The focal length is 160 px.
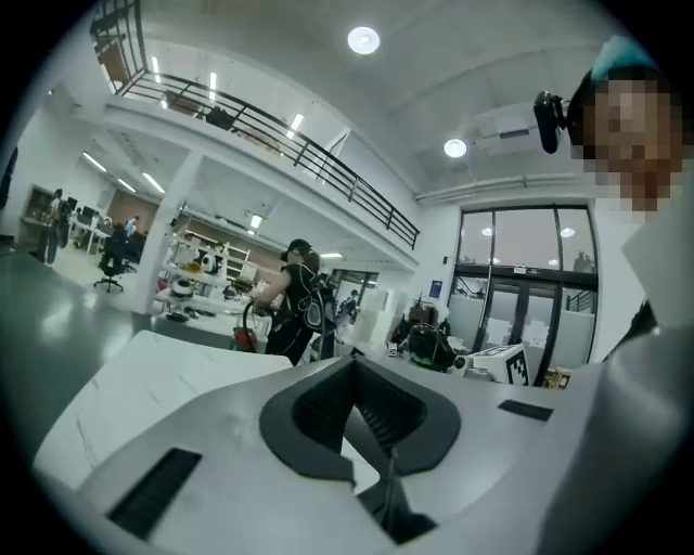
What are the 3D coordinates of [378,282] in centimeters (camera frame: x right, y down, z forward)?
(96.1, 21.7, 549.3)

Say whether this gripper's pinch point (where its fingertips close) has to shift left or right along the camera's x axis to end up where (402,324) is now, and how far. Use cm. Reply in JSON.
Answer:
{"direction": "right", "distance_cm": 127.3}

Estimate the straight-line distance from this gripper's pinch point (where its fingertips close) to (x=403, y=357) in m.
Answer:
1.54

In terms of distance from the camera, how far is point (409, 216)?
4653 millimetres

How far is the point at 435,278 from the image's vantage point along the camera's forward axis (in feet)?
13.47

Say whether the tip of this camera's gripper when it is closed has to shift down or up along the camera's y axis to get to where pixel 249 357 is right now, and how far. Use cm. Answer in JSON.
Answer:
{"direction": "down", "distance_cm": 32.2}

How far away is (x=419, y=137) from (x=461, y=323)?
480.8 centimetres

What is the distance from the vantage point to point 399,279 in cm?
493.3

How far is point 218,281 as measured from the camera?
206.5 cm

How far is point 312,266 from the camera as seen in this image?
1217 millimetres

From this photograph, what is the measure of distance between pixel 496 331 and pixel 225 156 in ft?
19.39

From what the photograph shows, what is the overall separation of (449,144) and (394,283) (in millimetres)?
4011

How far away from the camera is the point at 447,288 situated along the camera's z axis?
12.462 feet

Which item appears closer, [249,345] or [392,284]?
[249,345]

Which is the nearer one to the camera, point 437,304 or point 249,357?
point 249,357

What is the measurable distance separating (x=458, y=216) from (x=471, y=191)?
2.579 feet

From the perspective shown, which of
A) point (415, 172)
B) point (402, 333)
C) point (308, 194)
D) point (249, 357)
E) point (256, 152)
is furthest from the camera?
point (415, 172)

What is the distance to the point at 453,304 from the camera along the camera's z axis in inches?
148.77

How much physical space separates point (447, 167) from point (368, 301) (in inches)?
185.94

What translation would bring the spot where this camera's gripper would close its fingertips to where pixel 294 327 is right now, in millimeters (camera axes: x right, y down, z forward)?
(-391, 302, 947)

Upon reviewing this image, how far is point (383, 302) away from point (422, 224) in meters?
2.77

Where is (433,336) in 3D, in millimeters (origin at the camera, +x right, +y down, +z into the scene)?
(643, 474, 1157)

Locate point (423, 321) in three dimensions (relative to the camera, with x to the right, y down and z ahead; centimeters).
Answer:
(167.5, 104.9, 352.2)

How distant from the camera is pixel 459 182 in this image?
3.89 m

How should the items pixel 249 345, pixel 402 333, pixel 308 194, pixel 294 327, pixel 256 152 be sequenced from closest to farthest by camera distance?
1. pixel 294 327
2. pixel 249 345
3. pixel 256 152
4. pixel 308 194
5. pixel 402 333

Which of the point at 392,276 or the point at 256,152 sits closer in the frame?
the point at 256,152

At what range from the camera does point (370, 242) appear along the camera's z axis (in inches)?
137.33
